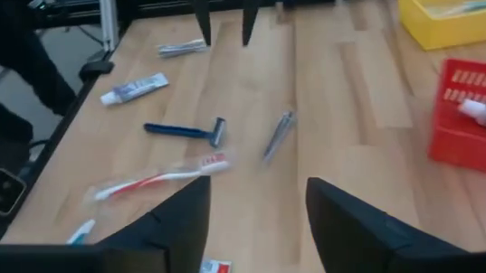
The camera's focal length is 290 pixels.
Please provide the x, y, z coordinates, in m, of the slim blue handle in a frame centered at the closed fingertips of the gripper and aligned with the camera (x forward, y right, z down).
=> (0.285, -0.122, -0.031)
what's the x/y/z offset of the toothpaste tube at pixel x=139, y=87 from the fingertips in m? camera axes: x forward, y right, z down
=> (0.335, -0.157, -0.094)
